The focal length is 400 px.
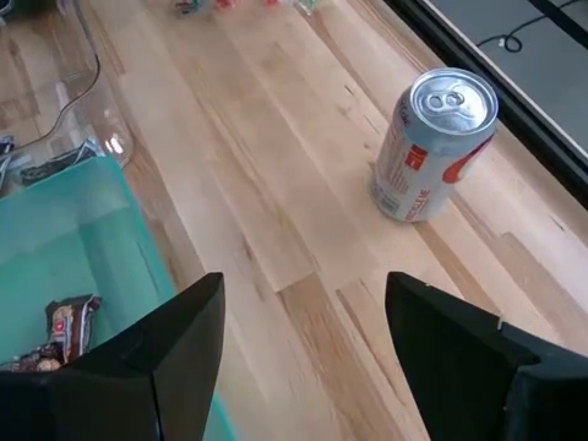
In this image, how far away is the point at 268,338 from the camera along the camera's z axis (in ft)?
1.04

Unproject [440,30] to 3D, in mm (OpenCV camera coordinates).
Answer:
(158, -207, 437)

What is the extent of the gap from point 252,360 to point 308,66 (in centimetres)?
30.7

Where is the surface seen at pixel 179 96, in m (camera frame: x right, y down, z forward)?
(-0.123, -0.133, 0.418)

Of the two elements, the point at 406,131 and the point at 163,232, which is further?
the point at 163,232

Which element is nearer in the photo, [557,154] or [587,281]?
[587,281]

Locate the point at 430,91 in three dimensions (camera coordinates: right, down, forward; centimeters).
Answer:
(8.8, -8.4, 26.2)

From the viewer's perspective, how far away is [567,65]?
1.58 meters

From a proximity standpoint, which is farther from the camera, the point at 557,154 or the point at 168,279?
the point at 557,154

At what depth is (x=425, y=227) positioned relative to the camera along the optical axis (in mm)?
356

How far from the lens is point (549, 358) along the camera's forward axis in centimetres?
6.3

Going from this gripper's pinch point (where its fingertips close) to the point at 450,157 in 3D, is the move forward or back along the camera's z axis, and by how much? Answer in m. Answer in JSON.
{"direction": "forward", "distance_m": 0.150}

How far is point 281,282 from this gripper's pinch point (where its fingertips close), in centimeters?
22.8

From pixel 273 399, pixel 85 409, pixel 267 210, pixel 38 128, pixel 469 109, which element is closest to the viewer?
pixel 85 409

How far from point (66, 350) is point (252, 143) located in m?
0.24

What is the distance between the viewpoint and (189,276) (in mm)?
336

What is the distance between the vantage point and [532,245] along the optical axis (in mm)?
348

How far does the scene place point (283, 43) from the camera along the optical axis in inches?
17.63

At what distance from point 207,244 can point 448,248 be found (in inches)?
8.22

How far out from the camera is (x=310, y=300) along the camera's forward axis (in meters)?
0.33

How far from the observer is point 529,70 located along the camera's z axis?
5.161 ft

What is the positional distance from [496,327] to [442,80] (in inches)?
8.95

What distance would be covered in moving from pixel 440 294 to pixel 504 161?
1.121ft

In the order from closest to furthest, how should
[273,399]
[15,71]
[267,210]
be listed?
[273,399], [267,210], [15,71]

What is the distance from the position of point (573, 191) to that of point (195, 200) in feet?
1.12

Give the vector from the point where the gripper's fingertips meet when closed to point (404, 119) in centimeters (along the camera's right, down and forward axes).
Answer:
(6.7, -8.4, 15.3)

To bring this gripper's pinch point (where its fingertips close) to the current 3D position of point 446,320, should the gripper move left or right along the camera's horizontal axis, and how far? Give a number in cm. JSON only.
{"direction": "right", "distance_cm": 2.4}
